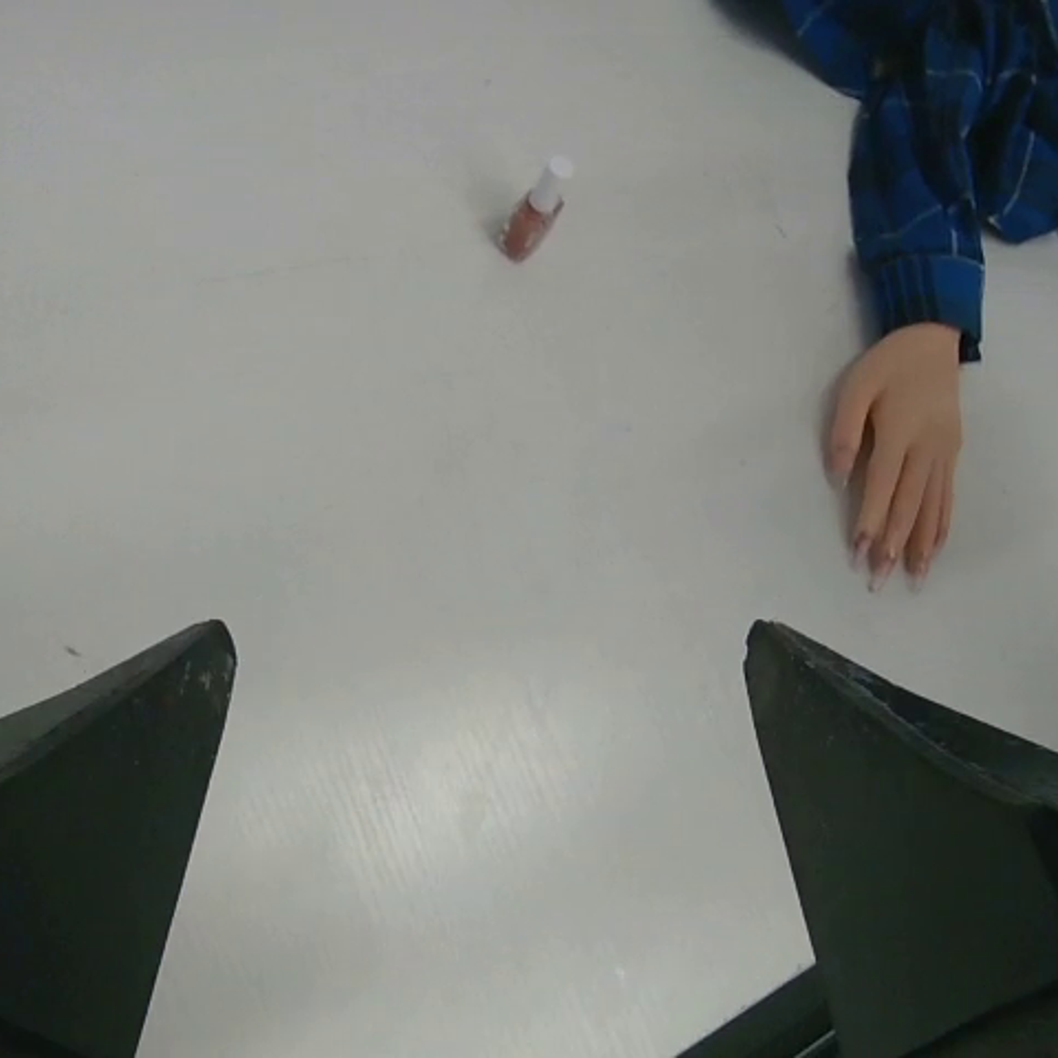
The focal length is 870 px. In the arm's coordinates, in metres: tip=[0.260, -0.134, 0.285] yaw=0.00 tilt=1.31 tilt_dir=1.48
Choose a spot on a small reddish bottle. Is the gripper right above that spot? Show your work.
Small reddish bottle: pixel (538, 210)
Spot straight below the gripper: (305, 808)
Offset right in the picture ≈ 0.099 m
Offset up in the picture ≈ 0.330 m
Picture right, in the arm's axes = (cos(yaw), sin(yaw)) = (cos(0.00), sin(0.00)) = (1.000, 0.000)
Picture up, in the arm's axes = (-sin(yaw), cos(yaw)) = (0.000, 1.000)
Move = offset right × picture right + offset up × picture up = 0.099 × (1.000, 0.000) + 0.330 × (0.000, 1.000) = (0.099, 0.330) m
New position = tip + move = (0.260, -0.134) + (0.099, 0.330) = (0.359, 0.196) m
Distance to move = √(0.099² + 0.330²) = 0.345 m
Lined up (within 0.02 m)? 0.345 ≥ 0.02, so no
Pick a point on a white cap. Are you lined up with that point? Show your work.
White cap: pixel (558, 170)
Spot straight below the gripper: (305, 808)
Offset right in the picture ≈ 0.102 m
Offset up in the picture ≈ 0.338 m
Picture right, in the arm's axes = (cos(yaw), sin(yaw)) = (cos(0.00), sin(0.00)) = (1.000, 0.000)
Picture up, in the arm's axes = (-sin(yaw), cos(yaw)) = (0.000, 1.000)
Move = offset right × picture right + offset up × picture up = 0.102 × (1.000, 0.000) + 0.338 × (0.000, 1.000) = (0.102, 0.338) m
New position = tip + move = (0.260, -0.134) + (0.102, 0.338) = (0.362, 0.204) m
Distance to move = √(0.102² + 0.338²) = 0.353 m
Lined up (within 0.02 m)? 0.353 ≥ 0.02, so no
